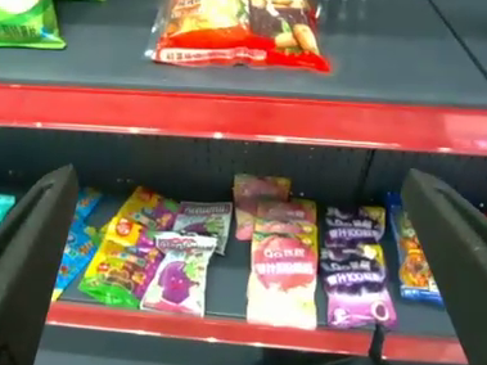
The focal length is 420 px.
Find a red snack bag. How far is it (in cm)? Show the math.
Pixel: (238, 14)
Opposite edges: (158, 17), (315, 17)
Span in pixels = 315 - 158 = 157 px
Real span ≈ 15.9 cm
Depth = focal length * real span / span in pixels = 420 * 15.9 / 157 = 42.5 cm
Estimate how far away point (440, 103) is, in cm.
37.9
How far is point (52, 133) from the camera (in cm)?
83.1
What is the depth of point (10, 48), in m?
0.458
